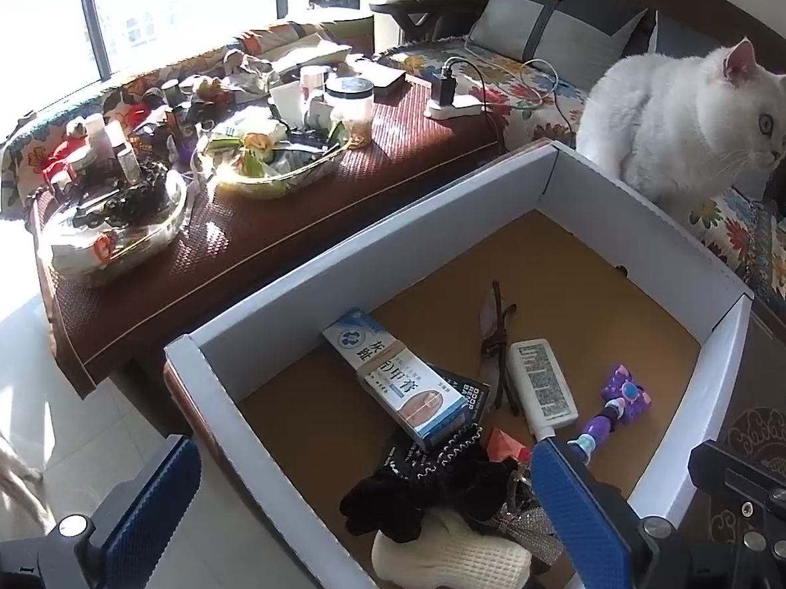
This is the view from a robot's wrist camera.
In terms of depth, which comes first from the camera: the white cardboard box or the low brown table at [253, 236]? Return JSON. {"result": "white cardboard box"}
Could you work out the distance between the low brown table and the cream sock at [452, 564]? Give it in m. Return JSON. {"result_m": 0.496}
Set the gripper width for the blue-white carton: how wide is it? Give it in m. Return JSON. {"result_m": 0.044}
